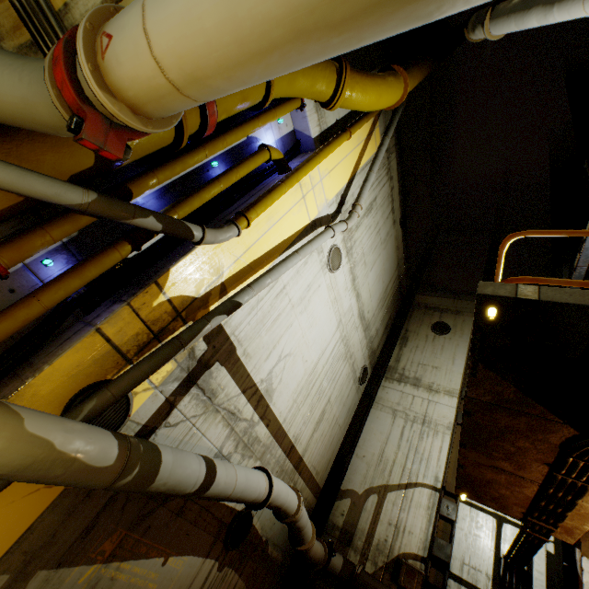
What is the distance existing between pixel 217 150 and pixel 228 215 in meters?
1.06

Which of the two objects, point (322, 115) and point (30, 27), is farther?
point (322, 115)

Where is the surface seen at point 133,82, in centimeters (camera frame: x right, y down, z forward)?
(-87, -116, 160)

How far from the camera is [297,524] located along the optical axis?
6.18 m

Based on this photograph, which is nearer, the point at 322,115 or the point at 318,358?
the point at 322,115

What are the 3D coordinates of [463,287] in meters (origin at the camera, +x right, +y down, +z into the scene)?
(8.84, -0.36, 15.41)

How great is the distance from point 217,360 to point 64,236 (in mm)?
2987

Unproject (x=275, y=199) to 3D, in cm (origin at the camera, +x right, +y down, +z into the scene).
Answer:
(-35, -177, 548)

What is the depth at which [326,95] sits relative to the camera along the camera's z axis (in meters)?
6.28

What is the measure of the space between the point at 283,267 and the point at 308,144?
11.2 ft

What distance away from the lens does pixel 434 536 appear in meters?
8.26

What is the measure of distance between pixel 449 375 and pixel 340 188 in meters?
8.83

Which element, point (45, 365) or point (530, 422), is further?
point (530, 422)

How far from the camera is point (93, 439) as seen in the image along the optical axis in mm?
2664

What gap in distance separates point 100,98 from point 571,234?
4979mm

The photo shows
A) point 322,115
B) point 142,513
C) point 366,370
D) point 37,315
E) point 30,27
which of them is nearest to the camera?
point 30,27

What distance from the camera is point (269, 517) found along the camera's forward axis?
744cm

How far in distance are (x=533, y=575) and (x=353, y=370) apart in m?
6.71

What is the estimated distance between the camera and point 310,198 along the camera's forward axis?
23.6 ft

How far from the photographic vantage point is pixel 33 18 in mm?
2273

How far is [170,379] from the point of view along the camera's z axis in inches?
180

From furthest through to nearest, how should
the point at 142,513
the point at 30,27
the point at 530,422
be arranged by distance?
the point at 142,513, the point at 530,422, the point at 30,27

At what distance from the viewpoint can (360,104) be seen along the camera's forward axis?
6688mm
